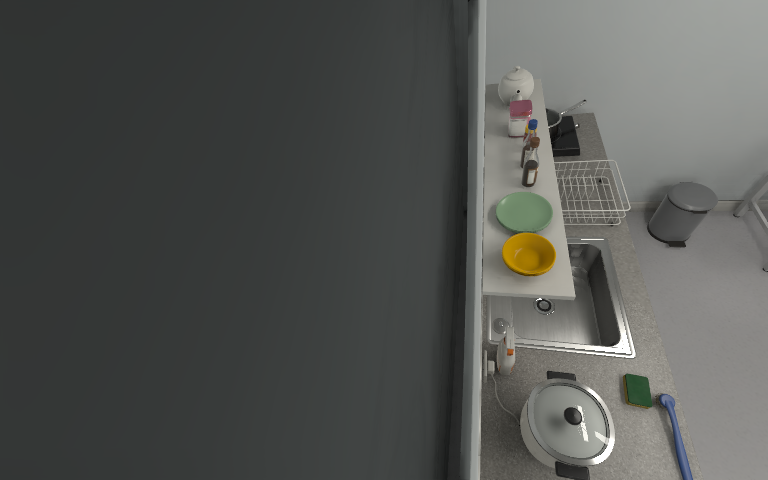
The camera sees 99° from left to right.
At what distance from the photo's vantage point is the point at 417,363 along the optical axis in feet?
2.90

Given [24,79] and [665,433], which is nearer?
[24,79]

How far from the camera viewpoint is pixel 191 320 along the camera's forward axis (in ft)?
0.63

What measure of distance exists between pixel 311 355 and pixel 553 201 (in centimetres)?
100.9

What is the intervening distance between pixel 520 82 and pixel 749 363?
2.02 meters

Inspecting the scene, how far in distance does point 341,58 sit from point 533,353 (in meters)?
1.24

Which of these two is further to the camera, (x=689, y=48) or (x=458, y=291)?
(x=458, y=291)

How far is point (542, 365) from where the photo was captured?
121.8 centimetres

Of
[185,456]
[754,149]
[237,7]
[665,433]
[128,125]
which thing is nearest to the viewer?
[128,125]

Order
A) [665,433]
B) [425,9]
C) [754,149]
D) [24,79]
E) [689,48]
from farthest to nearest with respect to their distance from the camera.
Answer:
[754,149] → [689,48] → [665,433] → [425,9] → [24,79]

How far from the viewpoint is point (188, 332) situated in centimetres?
19.0

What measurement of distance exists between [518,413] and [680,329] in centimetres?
157.0

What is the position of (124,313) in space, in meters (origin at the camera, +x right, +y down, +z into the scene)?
(-0.122, 0.034, 0.155)

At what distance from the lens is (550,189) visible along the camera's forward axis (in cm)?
111.4

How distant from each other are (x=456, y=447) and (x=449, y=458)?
6.9cm

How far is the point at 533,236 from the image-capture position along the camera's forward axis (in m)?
0.96

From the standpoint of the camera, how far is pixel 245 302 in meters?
0.23

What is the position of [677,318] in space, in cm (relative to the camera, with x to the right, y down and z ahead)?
(180.2, 48.2, 203.2)

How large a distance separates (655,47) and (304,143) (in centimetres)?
216.6

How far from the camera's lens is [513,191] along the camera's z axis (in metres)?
1.15

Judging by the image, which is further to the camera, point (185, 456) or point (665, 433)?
point (665, 433)

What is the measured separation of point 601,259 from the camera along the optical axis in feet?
4.65

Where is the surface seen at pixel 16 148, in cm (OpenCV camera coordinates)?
(-13.2, -3.3, 11.8)
